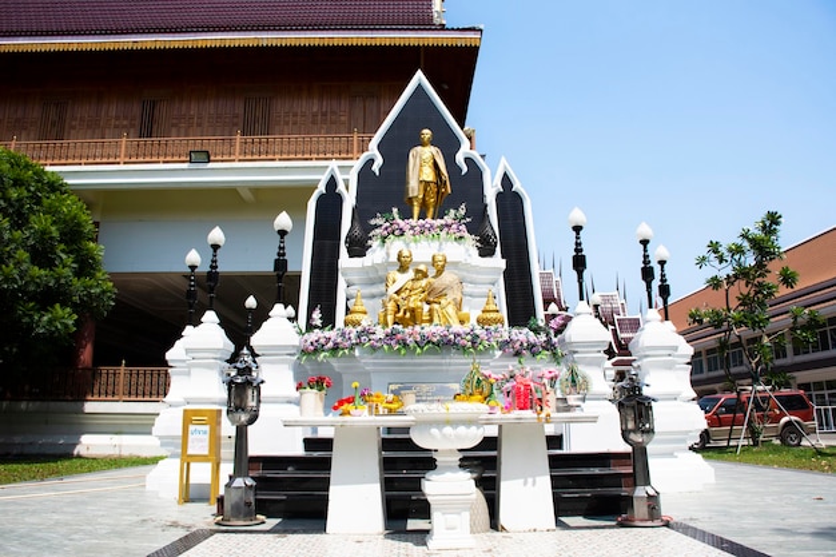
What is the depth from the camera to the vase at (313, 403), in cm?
730.5
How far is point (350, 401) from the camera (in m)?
5.55
